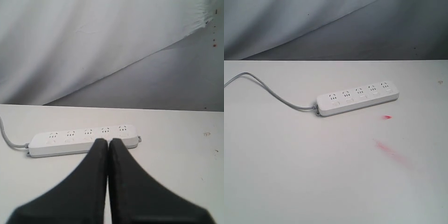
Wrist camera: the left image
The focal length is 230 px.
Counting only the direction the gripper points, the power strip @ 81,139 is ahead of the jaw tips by 362mm.
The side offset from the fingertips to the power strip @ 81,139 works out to 52mm to the left.
